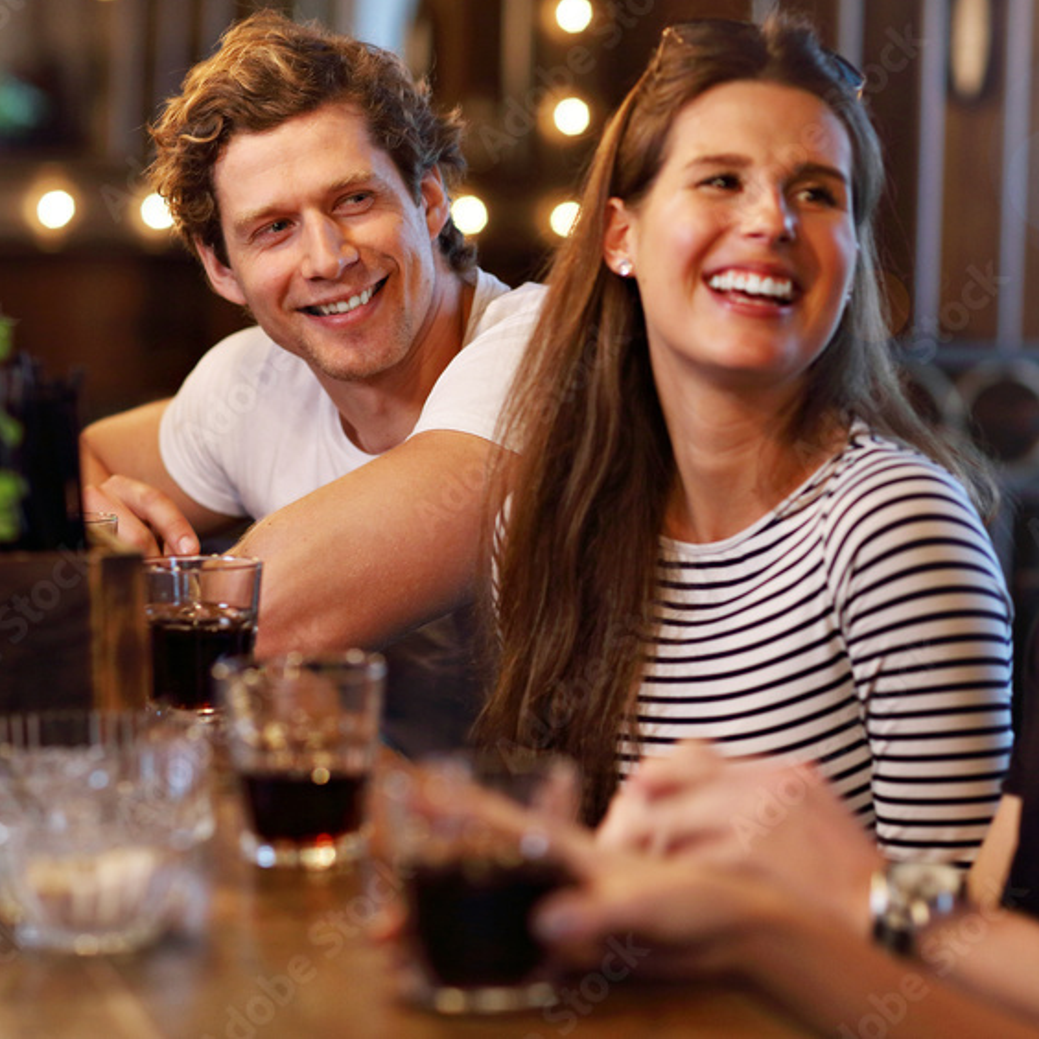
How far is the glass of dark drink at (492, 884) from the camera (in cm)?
89.8
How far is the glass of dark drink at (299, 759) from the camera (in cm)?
113.7
